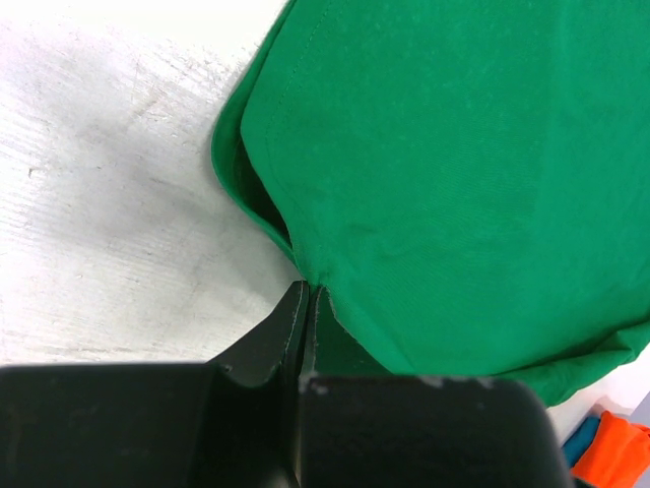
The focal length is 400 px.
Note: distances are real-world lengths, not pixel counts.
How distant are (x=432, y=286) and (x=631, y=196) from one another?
227 millimetres

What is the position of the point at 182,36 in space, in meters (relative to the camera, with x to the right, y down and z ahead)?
(-0.055, -0.082, 0.154)

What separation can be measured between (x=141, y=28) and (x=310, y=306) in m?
0.12

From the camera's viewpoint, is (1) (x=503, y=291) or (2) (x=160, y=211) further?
(1) (x=503, y=291)

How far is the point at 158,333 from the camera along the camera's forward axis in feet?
0.67

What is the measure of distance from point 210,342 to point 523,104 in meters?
0.24

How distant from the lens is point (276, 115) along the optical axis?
0.18 meters

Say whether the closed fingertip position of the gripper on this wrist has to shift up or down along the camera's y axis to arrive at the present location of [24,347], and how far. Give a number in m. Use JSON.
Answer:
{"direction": "down", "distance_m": 0.027}

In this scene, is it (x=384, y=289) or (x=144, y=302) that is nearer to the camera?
(x=144, y=302)

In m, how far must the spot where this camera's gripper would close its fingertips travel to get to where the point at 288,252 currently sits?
0.07

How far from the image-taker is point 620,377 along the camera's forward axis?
0.56 meters

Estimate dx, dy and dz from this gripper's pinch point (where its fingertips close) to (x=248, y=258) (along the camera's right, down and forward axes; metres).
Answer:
(-0.034, -0.012, 0.060)

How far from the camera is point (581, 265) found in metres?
0.37

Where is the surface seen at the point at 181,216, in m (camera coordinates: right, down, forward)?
(-0.065, -0.015, 0.183)

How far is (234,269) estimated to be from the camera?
208 mm

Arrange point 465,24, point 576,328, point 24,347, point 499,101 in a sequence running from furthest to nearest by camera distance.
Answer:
point 576,328
point 499,101
point 465,24
point 24,347

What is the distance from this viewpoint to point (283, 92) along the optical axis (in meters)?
0.18

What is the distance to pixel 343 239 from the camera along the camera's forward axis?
0.23 meters

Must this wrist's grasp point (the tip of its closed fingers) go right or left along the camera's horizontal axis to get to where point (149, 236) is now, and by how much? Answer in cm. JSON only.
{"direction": "left", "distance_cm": 7.4}

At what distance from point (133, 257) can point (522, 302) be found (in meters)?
0.32

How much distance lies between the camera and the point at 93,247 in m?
0.17

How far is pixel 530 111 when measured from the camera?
0.25m

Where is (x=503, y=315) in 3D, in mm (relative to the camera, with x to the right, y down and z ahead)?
(158, 59, 348)

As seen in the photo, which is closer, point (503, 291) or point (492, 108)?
point (492, 108)

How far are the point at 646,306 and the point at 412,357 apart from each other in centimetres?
34.6

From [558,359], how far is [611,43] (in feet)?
1.03

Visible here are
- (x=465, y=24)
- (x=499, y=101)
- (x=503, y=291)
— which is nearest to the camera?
(x=465, y=24)
